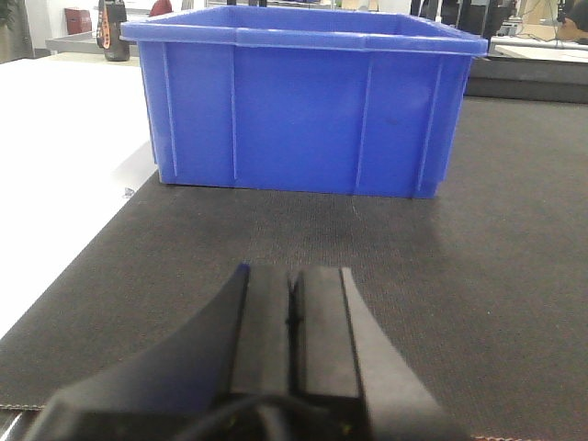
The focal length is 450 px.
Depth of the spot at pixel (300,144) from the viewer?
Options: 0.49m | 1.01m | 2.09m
0.49m
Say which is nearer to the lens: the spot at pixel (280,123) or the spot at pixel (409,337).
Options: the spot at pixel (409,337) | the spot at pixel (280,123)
the spot at pixel (409,337)
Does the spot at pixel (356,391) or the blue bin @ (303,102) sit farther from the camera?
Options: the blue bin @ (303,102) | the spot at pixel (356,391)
the blue bin @ (303,102)
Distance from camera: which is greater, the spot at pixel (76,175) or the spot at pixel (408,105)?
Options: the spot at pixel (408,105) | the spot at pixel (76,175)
the spot at pixel (76,175)
